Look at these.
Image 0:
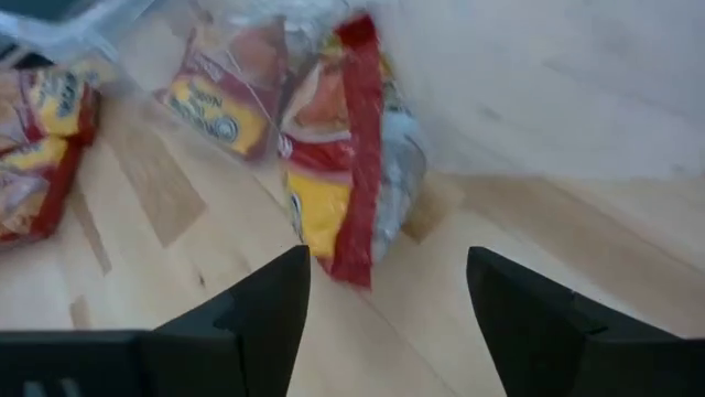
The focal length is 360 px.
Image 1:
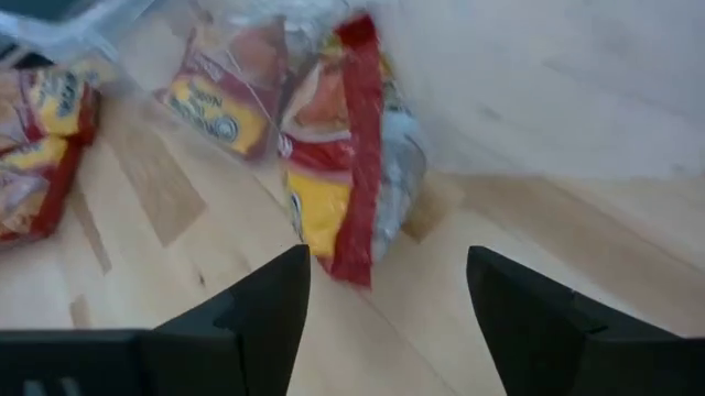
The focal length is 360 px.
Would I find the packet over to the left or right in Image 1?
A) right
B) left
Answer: B
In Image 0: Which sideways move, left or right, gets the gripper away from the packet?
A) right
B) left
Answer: A
